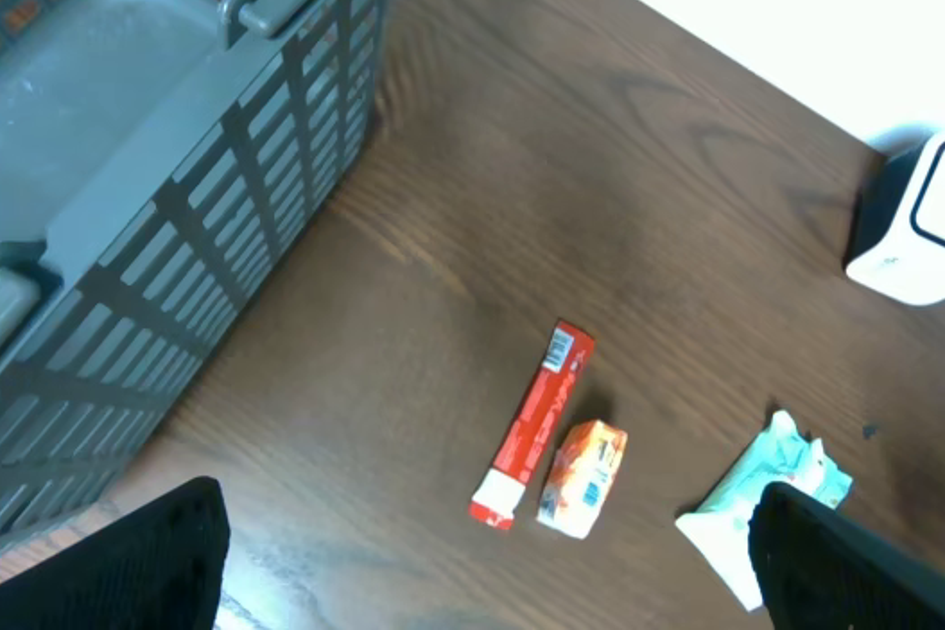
Prompt: How far is the grey basket at (x=180, y=223) in front of your fingers, counting only the direction they point? Roughly is fine. Don't use digits.
Response: fifteen centimetres

Prompt: Should the TCP slide left or right to align with the grey basket at (x=180, y=223)?
Response: left

